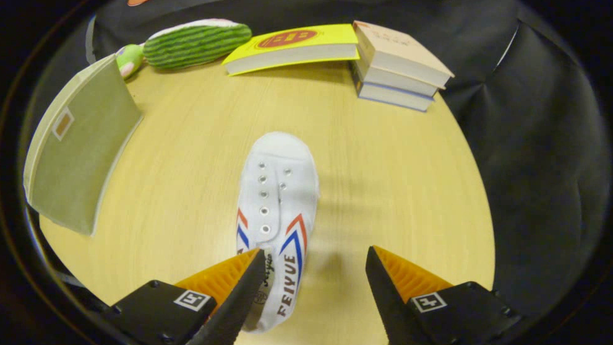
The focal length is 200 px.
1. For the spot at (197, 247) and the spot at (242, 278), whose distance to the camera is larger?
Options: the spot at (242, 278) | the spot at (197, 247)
the spot at (197, 247)
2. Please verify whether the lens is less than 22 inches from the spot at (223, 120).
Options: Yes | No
Yes
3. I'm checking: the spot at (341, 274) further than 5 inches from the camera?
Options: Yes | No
Yes
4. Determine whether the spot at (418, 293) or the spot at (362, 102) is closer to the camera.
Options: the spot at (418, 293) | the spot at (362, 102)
the spot at (418, 293)
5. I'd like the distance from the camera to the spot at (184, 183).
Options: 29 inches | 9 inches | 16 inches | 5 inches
9 inches
